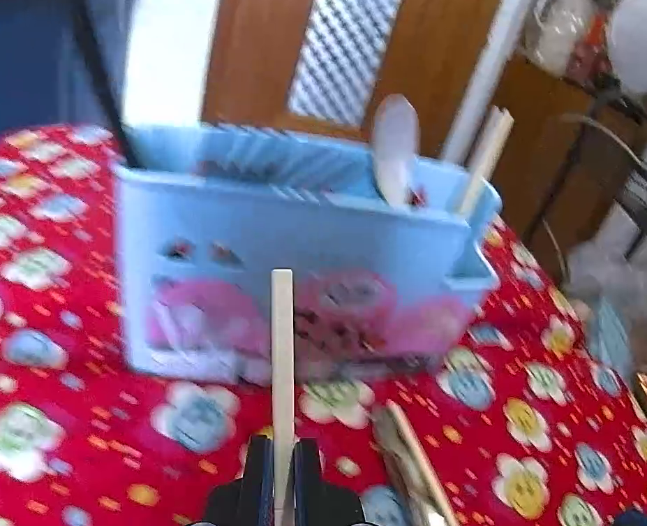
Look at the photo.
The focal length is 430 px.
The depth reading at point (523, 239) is 59.7 cm.
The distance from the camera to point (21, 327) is 20.5 cm.
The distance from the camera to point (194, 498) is 15.3 cm.
